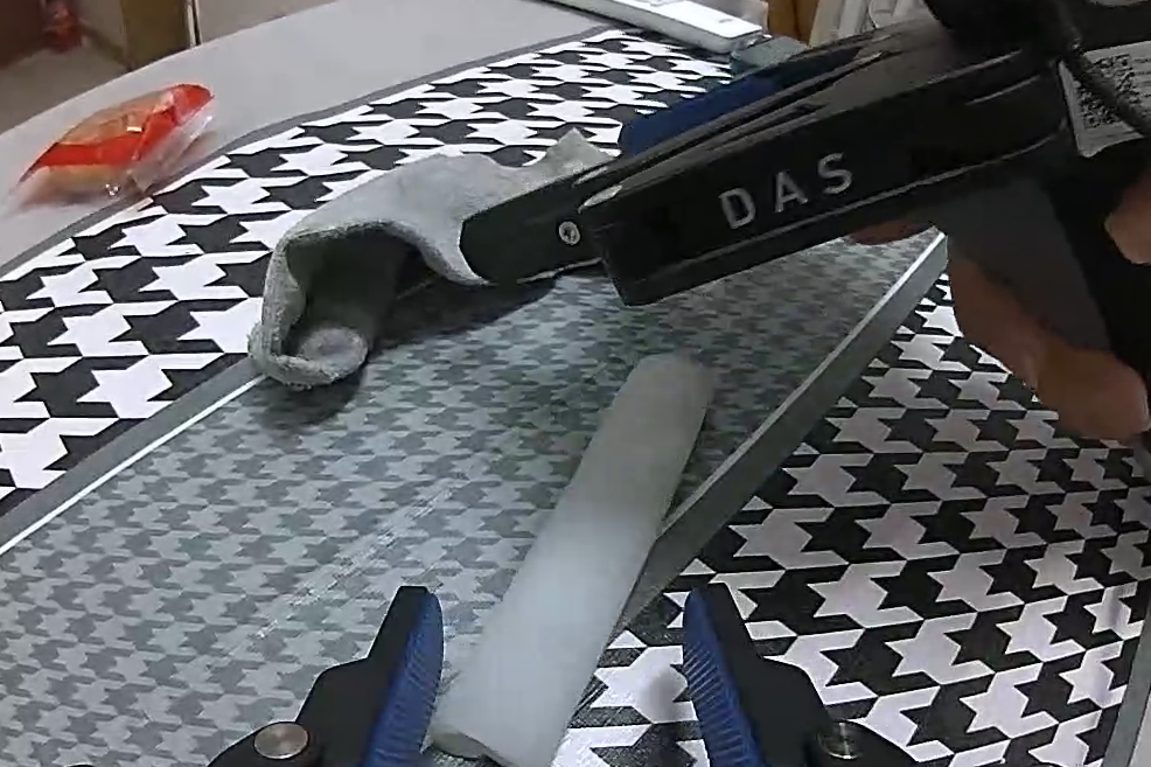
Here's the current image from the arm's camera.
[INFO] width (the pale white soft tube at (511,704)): 2.3 cm
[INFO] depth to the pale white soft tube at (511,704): 12.8 cm
